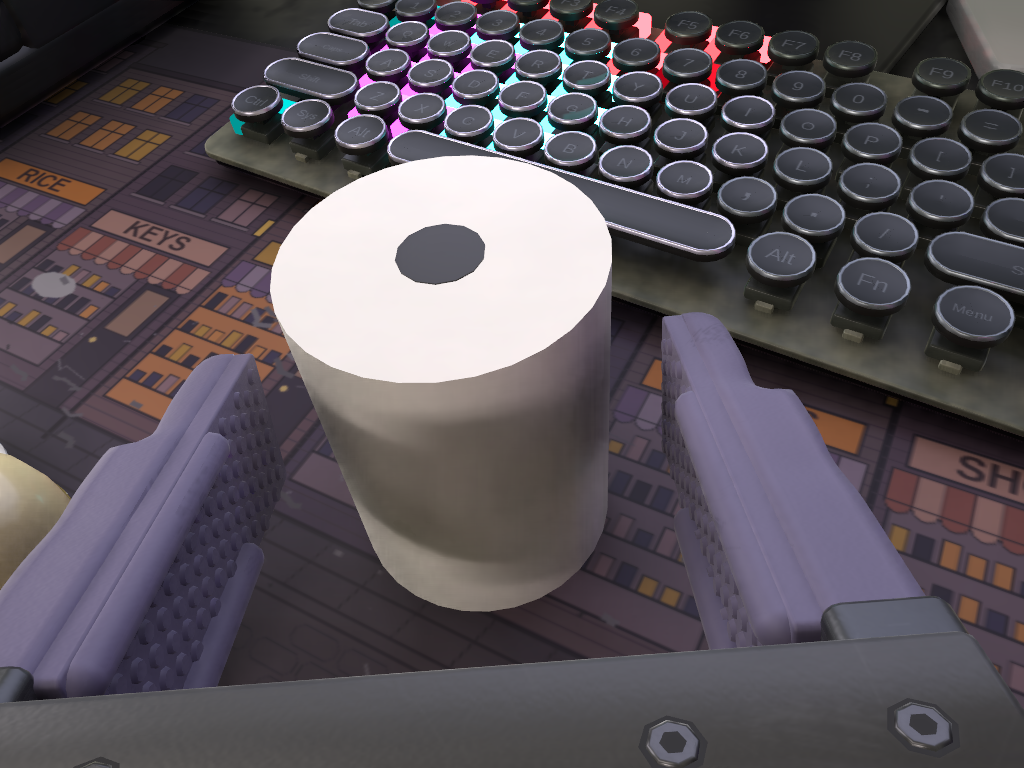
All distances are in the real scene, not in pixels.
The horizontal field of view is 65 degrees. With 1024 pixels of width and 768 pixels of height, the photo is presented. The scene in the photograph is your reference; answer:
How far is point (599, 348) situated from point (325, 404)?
0.049 meters

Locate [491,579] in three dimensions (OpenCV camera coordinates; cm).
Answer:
(-0.4, 4.1, 17.1)

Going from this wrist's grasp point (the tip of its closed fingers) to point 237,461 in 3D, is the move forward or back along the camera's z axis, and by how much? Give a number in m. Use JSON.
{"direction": "back", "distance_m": 0.019}

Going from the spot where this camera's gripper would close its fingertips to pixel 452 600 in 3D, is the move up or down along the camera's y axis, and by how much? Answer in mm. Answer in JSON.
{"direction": "down", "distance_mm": 45}

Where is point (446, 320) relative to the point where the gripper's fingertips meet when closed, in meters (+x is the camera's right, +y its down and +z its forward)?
(-0.002, -0.013, -0.022)

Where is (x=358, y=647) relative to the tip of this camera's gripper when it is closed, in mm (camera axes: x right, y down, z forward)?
(-25, 55, 26)

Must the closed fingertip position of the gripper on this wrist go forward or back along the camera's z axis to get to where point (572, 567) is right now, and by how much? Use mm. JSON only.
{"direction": "forward", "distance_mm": 30}

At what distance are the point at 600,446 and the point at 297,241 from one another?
0.071m

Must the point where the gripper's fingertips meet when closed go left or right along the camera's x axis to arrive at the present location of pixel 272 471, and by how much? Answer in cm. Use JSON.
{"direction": "left", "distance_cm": 3.6}

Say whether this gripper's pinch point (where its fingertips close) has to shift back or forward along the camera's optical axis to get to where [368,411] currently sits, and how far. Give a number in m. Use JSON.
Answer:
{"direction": "back", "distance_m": 0.022}

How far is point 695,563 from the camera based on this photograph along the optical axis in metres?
0.121

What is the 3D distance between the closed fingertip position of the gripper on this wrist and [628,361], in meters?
0.086

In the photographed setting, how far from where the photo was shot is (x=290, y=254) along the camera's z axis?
0.477 ft

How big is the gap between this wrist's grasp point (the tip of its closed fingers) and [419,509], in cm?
2.2

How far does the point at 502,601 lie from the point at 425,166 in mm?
94

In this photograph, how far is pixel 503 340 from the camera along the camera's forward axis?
12.7cm

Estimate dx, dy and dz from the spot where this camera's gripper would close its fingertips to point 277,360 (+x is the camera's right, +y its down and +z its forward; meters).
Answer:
(-0.060, -0.010, 0.086)

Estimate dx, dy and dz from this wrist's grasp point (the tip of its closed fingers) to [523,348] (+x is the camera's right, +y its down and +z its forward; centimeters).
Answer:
(1.1, -0.8, -2.8)

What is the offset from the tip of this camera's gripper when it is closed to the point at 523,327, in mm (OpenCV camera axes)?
(11, -12, -25)

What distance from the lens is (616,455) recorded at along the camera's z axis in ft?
0.679
